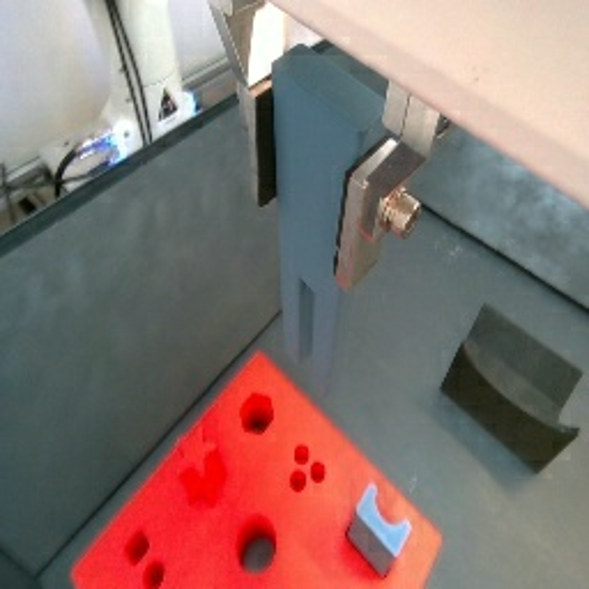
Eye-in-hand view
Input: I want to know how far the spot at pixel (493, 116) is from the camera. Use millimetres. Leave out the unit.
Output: 66
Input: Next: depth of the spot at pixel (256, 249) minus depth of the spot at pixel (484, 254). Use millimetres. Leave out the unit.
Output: -83
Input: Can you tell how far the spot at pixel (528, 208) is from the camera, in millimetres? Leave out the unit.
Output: 542
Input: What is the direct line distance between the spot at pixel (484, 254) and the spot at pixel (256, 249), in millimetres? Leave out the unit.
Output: 364
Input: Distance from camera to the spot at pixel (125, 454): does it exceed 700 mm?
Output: nope
